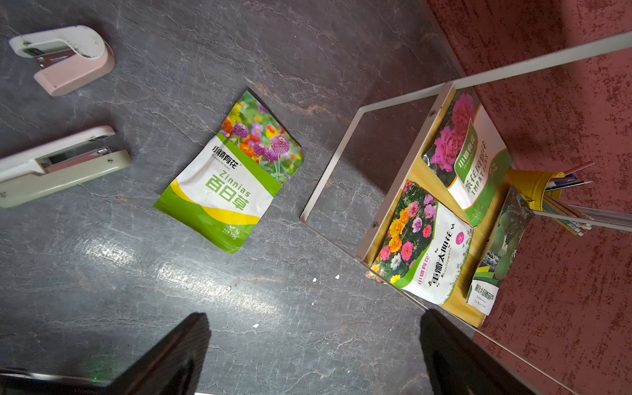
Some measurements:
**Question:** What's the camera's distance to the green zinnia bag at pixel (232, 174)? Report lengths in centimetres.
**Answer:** About 29.2 cm.

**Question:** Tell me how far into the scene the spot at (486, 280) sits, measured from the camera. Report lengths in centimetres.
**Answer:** About 33.1 cm.

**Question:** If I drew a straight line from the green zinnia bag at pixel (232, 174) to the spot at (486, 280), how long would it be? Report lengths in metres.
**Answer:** About 0.395 m.

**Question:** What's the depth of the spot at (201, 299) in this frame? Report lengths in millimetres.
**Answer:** About 312 mm.

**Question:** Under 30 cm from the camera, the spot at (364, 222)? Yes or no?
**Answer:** No.

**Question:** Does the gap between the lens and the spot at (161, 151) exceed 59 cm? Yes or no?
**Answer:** No.

